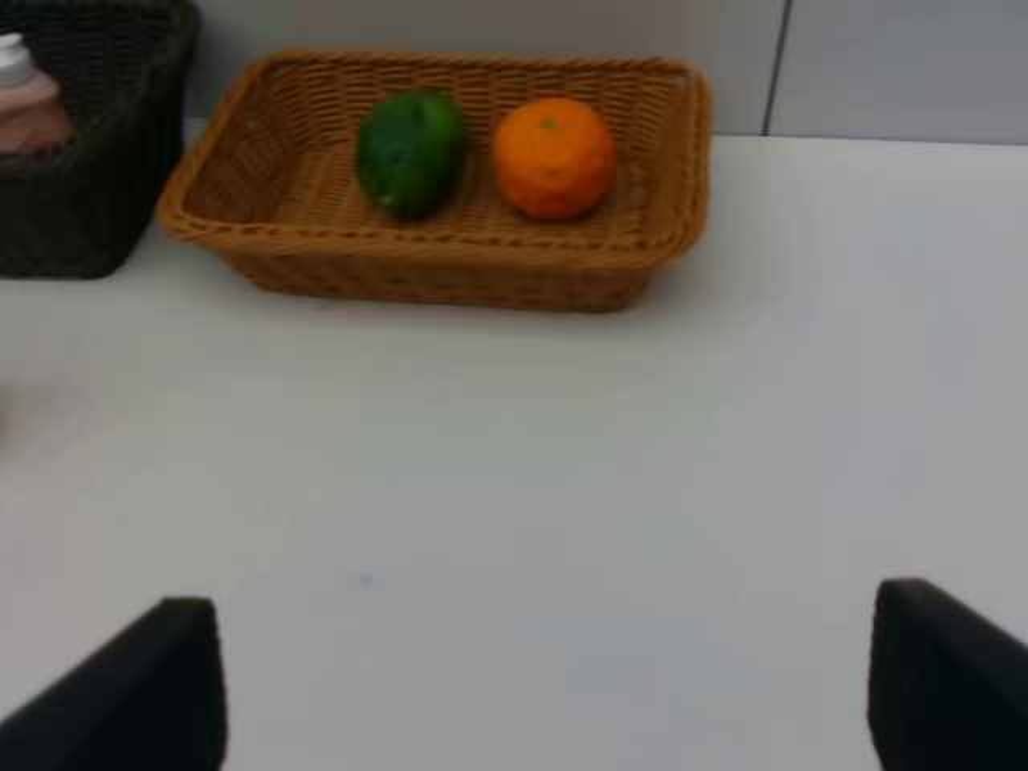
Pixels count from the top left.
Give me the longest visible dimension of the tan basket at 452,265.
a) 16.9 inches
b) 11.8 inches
b
